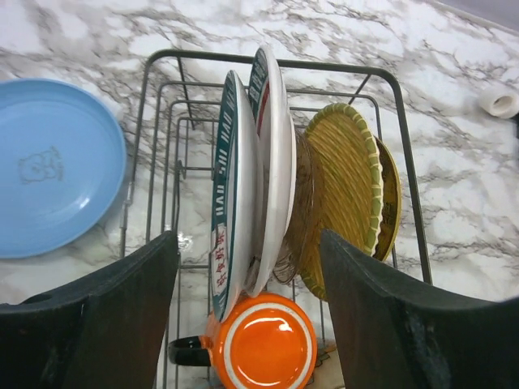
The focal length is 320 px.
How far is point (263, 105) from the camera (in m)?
0.193
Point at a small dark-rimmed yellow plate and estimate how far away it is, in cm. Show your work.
Pixel: (392, 198)
Endpoints: (386, 259), (389, 152)
Apparent size = √((389 - 386)² + (259 - 152)²) = 107 px
Actual size ≈ 8.7 cm
Distance from the camera = focal length × actual size / apparent size = 320 × 8.7 / 107 = 26.0 cm
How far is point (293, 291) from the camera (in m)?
0.359
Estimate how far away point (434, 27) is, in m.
0.510
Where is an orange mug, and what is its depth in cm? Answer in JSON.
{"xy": [263, 344], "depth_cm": 24.3}
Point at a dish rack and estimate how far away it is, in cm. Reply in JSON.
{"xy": [202, 57], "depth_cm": 29.8}
